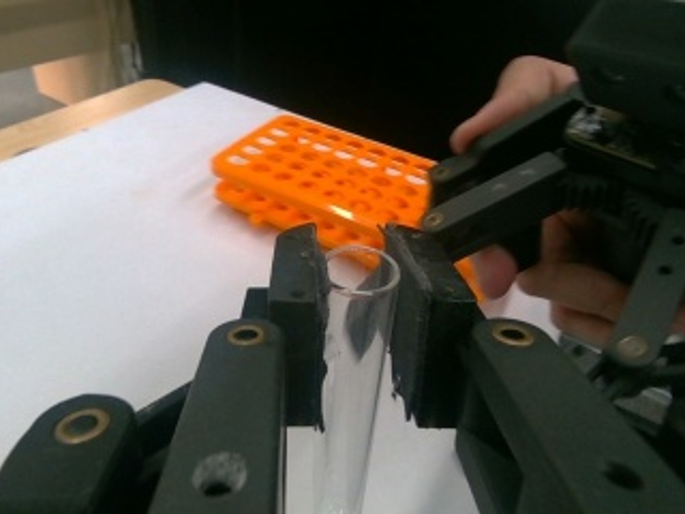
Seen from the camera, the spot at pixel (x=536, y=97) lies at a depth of 18 cm.
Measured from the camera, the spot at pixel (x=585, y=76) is 13 cm away.
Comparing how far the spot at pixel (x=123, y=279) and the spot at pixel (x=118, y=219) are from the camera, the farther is the spot at pixel (x=118, y=219).
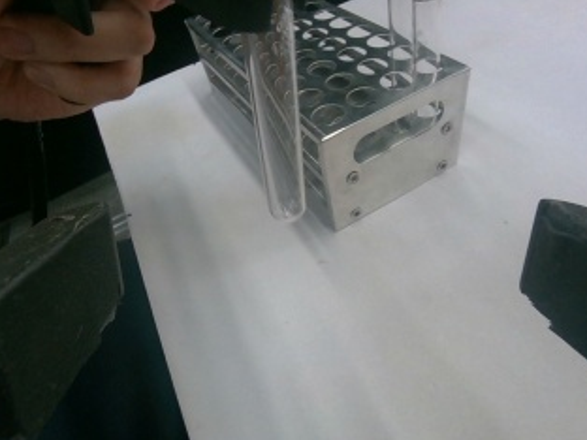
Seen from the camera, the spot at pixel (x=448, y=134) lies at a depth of 26 cm.
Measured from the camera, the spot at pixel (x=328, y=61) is 26 cm away.
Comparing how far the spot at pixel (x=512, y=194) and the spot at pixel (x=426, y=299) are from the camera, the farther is the spot at pixel (x=512, y=194).
